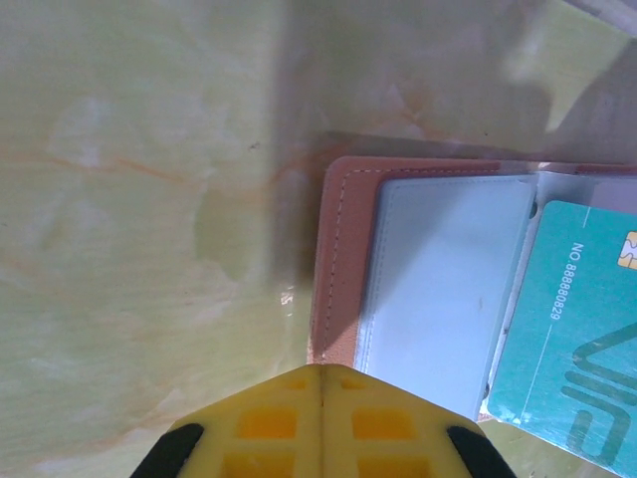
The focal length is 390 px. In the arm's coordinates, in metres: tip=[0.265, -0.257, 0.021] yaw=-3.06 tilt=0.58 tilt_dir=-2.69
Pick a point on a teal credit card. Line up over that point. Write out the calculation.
Teal credit card: at (564, 387)
Going straight down, the gripper lands at: (316, 354)
Offset right in the image ≈ 0.073 m
Offset up in the image ≈ -0.021 m
Image right, in the arm's axes = (cos(yaw), sin(yaw)) = (cos(-3.06), sin(-3.06)) = (-0.997, -0.082)
Image up, in the arm's axes = (-sin(yaw), cos(yaw)) = (0.082, -0.997)
Move = offset right × image right + offset up × image up = 0.073 × (-0.997, -0.082) + (-0.021) × (0.082, -0.997) = (-0.075, 0.015) m
Goal = tip + move = (0.265, -0.257) + (-0.075, 0.015) = (0.190, -0.242) m
Distance to move = √((-0.075)² + 0.015²) = 0.076 m
Lined up before moving (within 0.02 m)? 0.076 ≥ 0.02, so no
